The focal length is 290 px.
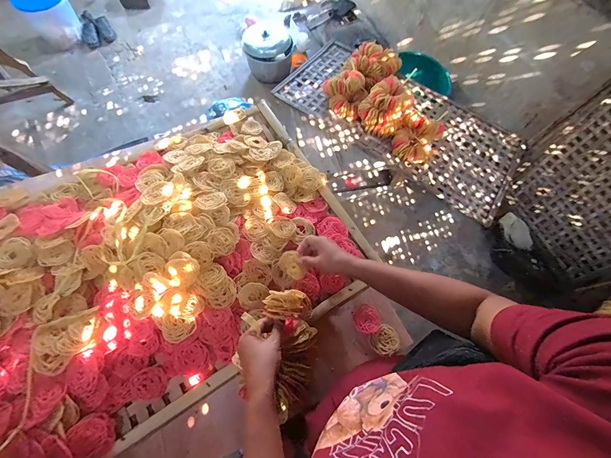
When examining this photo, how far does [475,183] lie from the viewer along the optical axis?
133.2 centimetres

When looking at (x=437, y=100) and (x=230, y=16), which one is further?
(x=230, y=16)

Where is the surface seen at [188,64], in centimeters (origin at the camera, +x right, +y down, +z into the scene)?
(-83.5, -117.8, 206.1)

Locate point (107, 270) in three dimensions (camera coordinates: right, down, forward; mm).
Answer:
(-427, 89, 620)

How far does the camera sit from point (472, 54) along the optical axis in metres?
1.630

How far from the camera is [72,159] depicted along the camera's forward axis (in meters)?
1.709

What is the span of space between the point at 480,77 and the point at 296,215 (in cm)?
161.3

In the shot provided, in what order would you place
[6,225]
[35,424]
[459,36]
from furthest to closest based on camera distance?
[459,36] > [6,225] > [35,424]

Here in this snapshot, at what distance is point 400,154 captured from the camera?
4.414 ft

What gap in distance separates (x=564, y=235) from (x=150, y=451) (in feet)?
5.729

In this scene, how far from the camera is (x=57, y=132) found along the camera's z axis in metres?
1.759

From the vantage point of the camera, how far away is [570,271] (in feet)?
4.398

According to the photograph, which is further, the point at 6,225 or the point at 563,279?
the point at 563,279

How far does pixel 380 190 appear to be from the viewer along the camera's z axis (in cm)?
162.4

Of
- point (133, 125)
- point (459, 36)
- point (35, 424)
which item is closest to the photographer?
point (35, 424)

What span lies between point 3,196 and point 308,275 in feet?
2.450

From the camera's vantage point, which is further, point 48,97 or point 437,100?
point 48,97

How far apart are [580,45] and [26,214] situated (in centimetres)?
201.0

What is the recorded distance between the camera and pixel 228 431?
21.93 inches

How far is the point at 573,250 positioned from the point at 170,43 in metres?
2.831

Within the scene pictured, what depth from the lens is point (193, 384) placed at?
0.566m

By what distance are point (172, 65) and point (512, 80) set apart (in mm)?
2137

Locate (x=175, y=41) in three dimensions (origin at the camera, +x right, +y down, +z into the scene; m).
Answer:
(-0.986, -1.419, 2.176)
